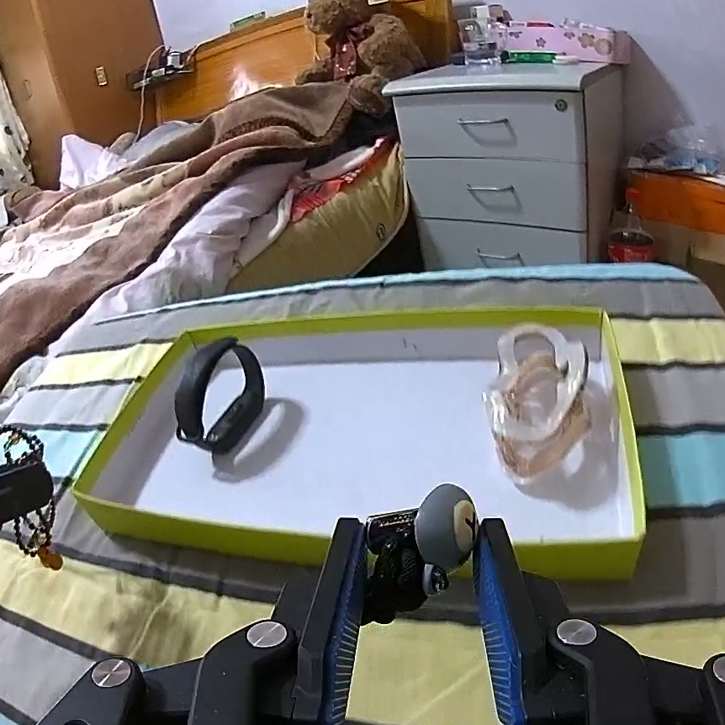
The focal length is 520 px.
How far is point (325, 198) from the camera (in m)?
0.945
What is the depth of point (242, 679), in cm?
6.7
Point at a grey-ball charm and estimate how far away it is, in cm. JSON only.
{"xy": [447, 513], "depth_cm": 11.3}
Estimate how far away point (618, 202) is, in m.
1.049
